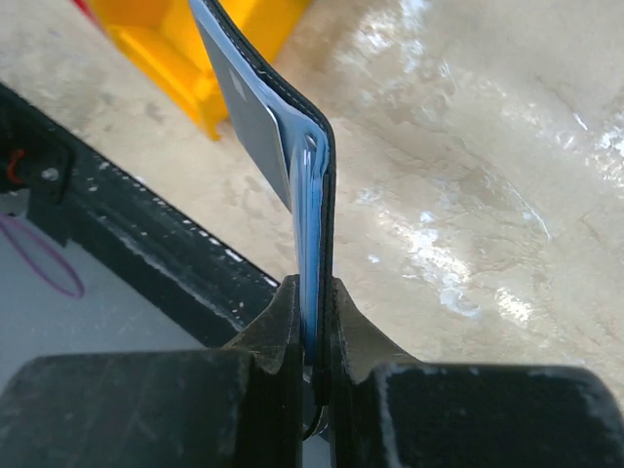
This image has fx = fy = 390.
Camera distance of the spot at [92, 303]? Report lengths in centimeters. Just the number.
44
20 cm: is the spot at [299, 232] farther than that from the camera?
Nope
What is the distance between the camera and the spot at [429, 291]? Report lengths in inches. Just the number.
12
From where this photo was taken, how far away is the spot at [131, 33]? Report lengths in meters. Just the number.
0.29
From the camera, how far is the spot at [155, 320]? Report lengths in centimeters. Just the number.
41
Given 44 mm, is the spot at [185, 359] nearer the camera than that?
Yep
